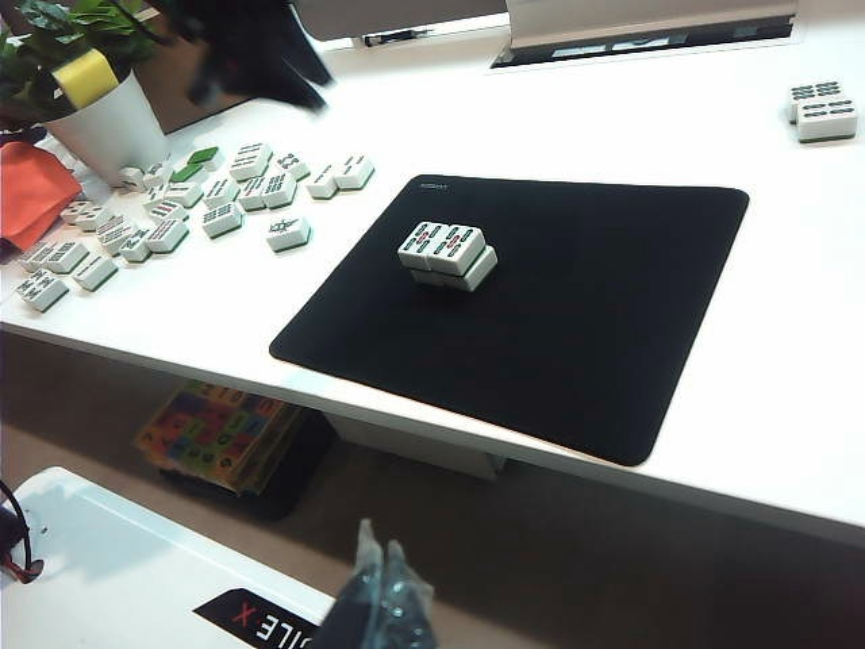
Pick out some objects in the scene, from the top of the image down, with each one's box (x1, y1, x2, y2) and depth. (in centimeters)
- green leafy plant: [0, 0, 153, 130], 89.7 cm
- yellow sponge: [53, 49, 119, 110], 91.2 cm
- white plant pot: [45, 73, 169, 187], 96.1 cm
- orange cloth: [0, 142, 81, 250], 95.8 cm
- white mahjong tile: [276, 153, 311, 181], 81.3 cm
- white mahjong tile: [334, 154, 374, 189], 73.9 cm
- white mahjong tile: [305, 165, 338, 199], 74.6 cm
- white mahjong tile: [262, 172, 296, 210], 77.1 cm
- black mat: [270, 176, 749, 465], 48.0 cm
- white mahjong tile: [238, 176, 266, 211], 78.3 cm
- white mahjong tile: [203, 177, 241, 210], 82.0 cm
- white mahjong tile: [165, 183, 203, 208], 85.1 cm
- white mahjong tile: [201, 203, 245, 239], 76.6 cm
- white mahjong tile: [268, 216, 311, 253], 69.3 cm
- white mahjong tile: [145, 219, 188, 254], 77.8 cm
- white mahjong tile: [397, 222, 449, 270], 54.6 cm
- white mahjong tile: [428, 224, 487, 276], 52.6 cm
- white mahjong tile: [119, 229, 151, 264], 78.6 cm
- white mahjong tile: [45, 242, 88, 274], 82.5 cm
- white mahjong tile: [73, 254, 118, 292], 77.6 cm

